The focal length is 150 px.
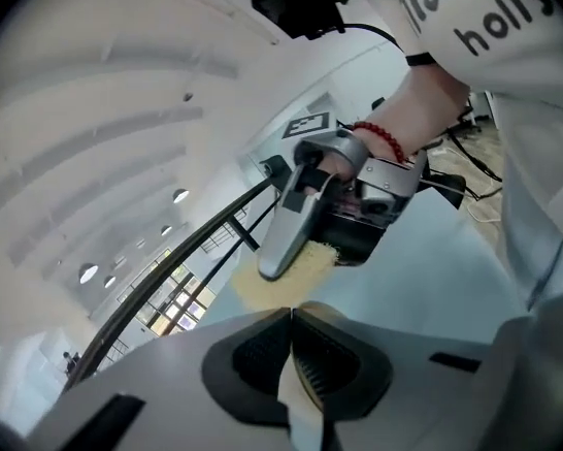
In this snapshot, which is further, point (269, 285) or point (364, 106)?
point (364, 106)

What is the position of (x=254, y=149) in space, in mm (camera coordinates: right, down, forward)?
(-998, -2761, 5350)

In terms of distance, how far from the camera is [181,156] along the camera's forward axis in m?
4.354

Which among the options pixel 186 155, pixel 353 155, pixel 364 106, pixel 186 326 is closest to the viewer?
pixel 353 155

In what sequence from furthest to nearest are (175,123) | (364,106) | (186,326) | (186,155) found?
(186,326) > (186,155) > (175,123) > (364,106)

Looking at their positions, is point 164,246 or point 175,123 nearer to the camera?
point 175,123

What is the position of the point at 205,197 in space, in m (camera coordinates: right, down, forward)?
(-2.683, -1.001, 5.255)

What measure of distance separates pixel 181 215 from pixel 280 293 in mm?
7492

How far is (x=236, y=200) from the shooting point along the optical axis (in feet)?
3.604

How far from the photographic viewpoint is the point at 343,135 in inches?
4.83

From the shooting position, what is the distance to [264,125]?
3291mm

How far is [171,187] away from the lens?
4978 millimetres

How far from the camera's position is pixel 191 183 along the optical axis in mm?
5044

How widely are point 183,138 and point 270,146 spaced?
2.805m

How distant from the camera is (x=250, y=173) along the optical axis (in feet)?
17.540

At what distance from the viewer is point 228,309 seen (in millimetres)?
447

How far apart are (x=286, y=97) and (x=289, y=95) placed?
0.260ft

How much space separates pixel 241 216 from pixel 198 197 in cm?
197.6

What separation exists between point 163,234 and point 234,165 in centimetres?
419.3

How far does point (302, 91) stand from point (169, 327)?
391.0 cm

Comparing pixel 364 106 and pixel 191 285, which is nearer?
pixel 364 106

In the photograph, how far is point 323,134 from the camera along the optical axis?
0.425 feet

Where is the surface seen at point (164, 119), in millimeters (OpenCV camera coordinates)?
(-2609, -2379, 2675)
